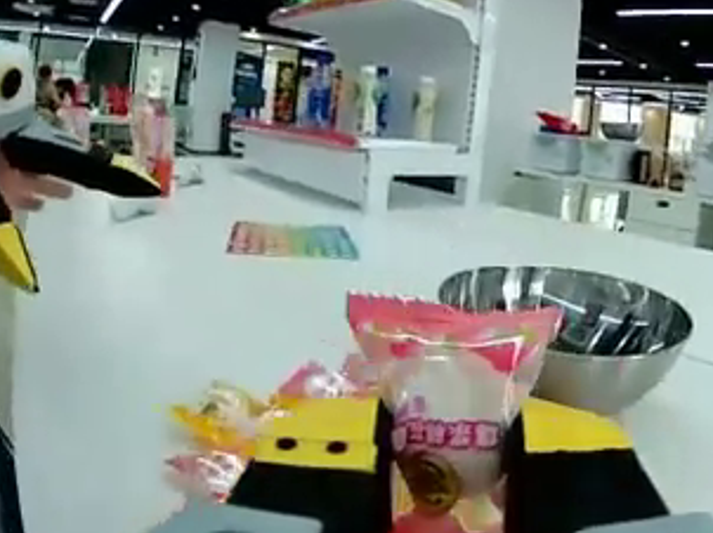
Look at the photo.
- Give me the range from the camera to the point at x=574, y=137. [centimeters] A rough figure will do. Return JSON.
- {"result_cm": 259}
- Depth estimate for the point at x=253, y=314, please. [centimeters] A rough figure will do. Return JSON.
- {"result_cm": 53}
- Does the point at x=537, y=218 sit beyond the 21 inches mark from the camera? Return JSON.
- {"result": true}
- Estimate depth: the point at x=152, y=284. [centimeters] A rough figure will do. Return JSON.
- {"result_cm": 58}
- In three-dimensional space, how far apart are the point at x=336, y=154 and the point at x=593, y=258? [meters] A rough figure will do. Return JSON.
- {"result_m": 0.66}
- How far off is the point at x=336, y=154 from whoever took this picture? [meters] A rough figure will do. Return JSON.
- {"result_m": 1.20}
